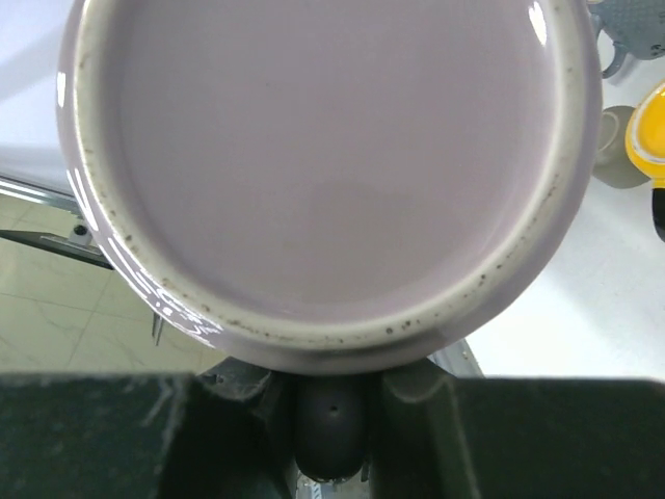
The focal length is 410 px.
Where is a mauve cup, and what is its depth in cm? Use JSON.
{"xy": [328, 184], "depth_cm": 7.6}
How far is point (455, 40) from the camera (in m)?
0.075
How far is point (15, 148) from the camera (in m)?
0.801
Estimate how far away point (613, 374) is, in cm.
33.6
